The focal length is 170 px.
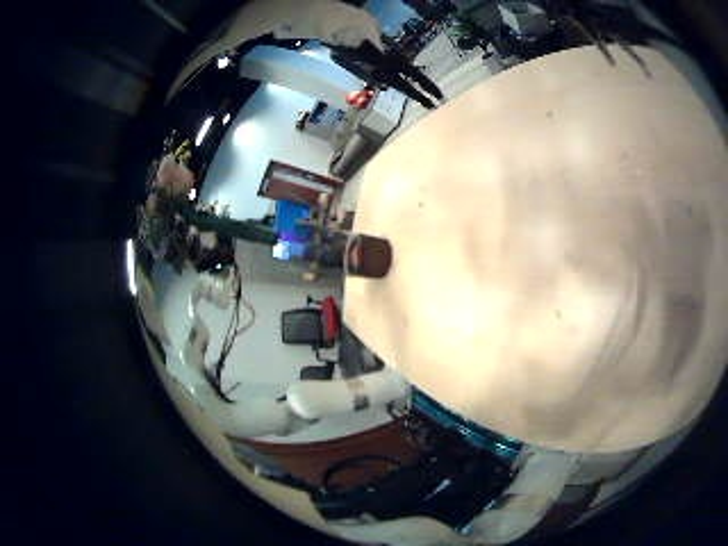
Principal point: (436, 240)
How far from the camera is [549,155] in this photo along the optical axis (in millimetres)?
214

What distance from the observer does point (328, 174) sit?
3533 millimetres

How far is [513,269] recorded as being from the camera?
23.1 centimetres

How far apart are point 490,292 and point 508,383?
0.145 m

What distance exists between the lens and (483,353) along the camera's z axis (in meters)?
0.232

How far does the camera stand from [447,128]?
39.4 centimetres

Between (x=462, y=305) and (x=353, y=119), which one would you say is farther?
(x=353, y=119)

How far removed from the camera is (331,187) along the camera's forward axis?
3641 mm

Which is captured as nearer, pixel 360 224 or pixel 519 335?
pixel 519 335

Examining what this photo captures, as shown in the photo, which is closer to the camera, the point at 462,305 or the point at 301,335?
the point at 462,305

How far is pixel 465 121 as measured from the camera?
0.352 m

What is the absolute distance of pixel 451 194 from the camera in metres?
0.340

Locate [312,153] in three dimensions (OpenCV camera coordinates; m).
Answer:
(-3.031, -2.113, 3.272)

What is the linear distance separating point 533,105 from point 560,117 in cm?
6.4

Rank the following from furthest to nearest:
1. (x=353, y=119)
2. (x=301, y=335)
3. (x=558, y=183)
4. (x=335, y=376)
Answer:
1. (x=353, y=119)
2. (x=301, y=335)
3. (x=335, y=376)
4. (x=558, y=183)

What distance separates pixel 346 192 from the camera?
136.28 inches

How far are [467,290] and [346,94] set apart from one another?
163.27 inches

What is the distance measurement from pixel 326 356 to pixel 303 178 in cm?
370.1

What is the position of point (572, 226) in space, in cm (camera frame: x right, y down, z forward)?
(17.4, -1.8, 18.3)

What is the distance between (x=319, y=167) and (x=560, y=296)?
4.758m

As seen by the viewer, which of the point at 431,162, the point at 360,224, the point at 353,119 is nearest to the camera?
the point at 431,162

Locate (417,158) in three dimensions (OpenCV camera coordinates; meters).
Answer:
(-0.057, -0.237, 0.461)

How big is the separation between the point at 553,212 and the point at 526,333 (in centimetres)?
16.8
